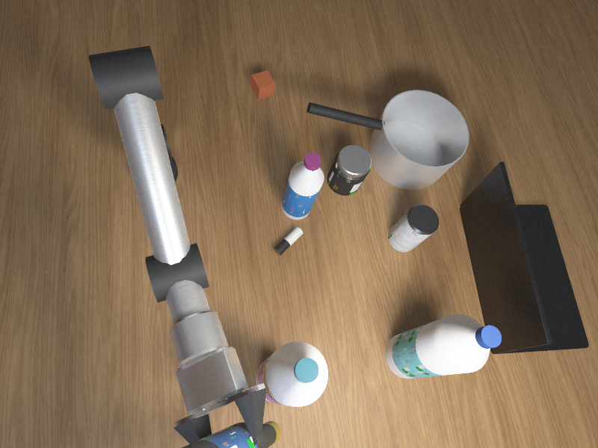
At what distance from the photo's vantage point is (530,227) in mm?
1034

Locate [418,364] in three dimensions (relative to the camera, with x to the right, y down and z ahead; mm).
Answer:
(203, 238, 747)

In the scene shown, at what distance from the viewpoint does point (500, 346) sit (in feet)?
2.873

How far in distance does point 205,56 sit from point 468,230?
2.472 ft

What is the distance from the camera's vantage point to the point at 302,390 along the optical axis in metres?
0.578

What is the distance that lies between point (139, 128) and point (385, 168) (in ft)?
2.000

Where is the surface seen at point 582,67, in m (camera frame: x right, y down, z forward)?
(0.824, -0.455, 1.277)

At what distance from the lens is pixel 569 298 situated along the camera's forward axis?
98.2 cm

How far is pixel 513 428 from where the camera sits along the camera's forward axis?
0.871 m

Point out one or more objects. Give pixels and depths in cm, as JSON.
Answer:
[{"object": "bottle", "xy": [442, 348], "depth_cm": 66.1}, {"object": "jar", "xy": [349, 169], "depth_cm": 90.9}, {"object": "can", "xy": [413, 228], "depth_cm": 86.3}]

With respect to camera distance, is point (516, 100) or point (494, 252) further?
point (516, 100)

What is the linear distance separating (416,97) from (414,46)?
0.270m

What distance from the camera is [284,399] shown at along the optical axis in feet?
1.965

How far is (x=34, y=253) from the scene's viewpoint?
0.850 m

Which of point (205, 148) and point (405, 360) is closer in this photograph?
point (405, 360)

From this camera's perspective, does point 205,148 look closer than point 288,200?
No

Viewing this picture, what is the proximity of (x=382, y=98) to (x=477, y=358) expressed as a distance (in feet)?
2.323

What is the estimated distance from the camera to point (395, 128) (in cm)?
108.8
